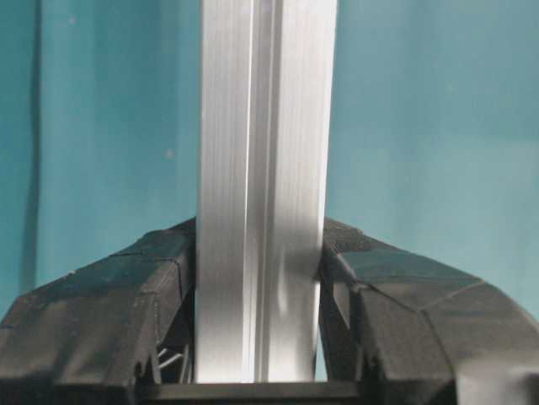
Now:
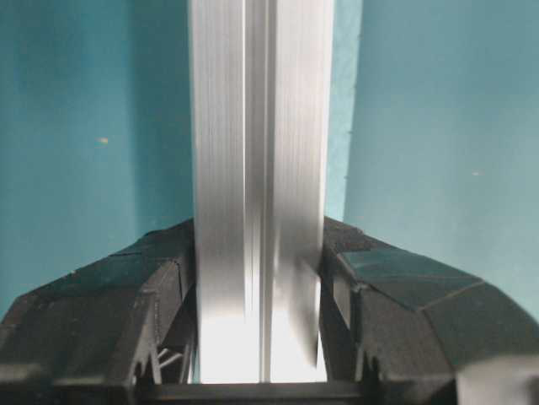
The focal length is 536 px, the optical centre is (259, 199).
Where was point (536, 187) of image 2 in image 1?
[446, 190]
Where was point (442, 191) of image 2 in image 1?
[386, 192]
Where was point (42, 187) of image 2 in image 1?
[129, 182]
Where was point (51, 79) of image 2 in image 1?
[141, 114]
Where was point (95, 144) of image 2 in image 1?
[165, 156]
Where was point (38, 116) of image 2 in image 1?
[131, 136]
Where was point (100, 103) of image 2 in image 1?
[170, 130]
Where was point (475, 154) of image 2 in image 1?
[406, 168]
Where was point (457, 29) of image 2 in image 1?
[392, 90]
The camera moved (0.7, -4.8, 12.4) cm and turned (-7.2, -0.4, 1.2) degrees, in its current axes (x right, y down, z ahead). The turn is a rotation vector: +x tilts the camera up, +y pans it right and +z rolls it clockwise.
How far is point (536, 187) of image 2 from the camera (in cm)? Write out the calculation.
Same point in image 1: (446, 190)
Lens distortion: small
With the camera's turn undone = (446, 190) rotated by (7.2, 0.4, -1.2) degrees = (451, 118)
Disparity in x = 451 - 536 = -85 px
Pixels from centre = 451 - 259 = 192 px
Depth = (focal length · move right - pixels from centre · move ahead) / disparity = (536 · 0.7 - 192 · 12.4) / (-85) = (375.2 - 2380.8) / (-85) = -2005.6 / (-85) = 23.6 cm
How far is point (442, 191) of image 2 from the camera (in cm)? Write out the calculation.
Same point in image 1: (386, 192)
Lens distortion: small
With the camera's turn undone = (386, 192) rotated by (7.2, 0.4, -1.2) degrees = (390, 121)
Disparity in y = 121 - 191 = -70 px
Pixels from centre = 121 - 199 = -78 px
Depth = (focal length · move down - pixels from centre · move ahead) / disparity = (536 · (-4.8) - (-78) · 12.4) / (-70) = (-2572.8 - (-967.2)) / (-70) = -1605.6 / (-70) = 22.9 cm
